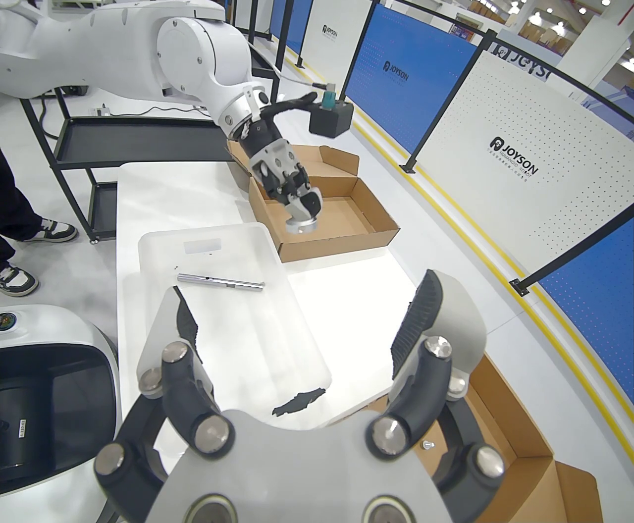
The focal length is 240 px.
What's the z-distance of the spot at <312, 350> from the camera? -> Roughly 398mm
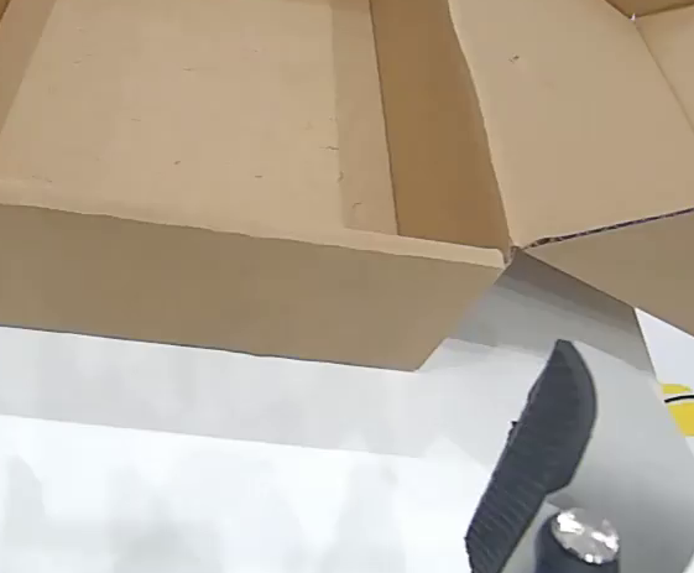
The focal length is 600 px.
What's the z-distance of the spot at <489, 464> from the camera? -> Roughly 213mm
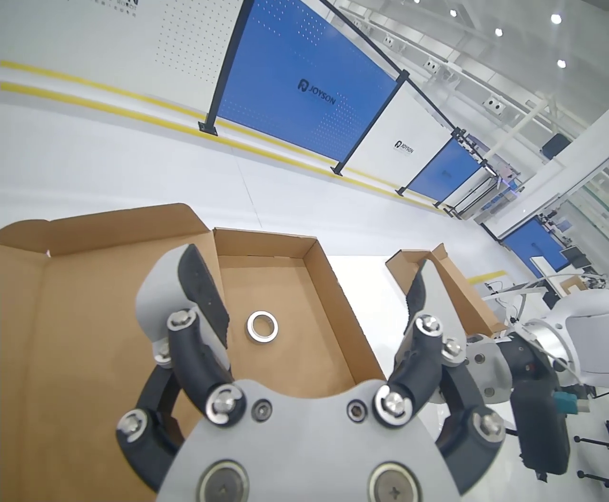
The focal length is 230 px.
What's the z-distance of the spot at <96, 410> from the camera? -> Roughly 211mm
